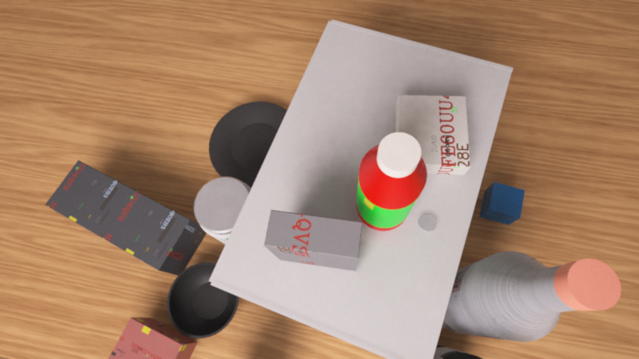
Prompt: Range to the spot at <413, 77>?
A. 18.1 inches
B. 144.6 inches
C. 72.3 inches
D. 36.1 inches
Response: A

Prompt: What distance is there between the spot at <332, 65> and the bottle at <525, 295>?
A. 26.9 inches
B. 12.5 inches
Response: B

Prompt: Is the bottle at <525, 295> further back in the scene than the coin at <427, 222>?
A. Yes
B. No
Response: B

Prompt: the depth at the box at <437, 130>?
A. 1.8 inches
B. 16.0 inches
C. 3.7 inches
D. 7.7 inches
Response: B

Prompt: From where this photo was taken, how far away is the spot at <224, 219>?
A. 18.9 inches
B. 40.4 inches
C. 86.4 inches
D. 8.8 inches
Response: A

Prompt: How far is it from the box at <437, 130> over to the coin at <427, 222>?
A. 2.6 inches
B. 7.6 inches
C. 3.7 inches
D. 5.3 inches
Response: C

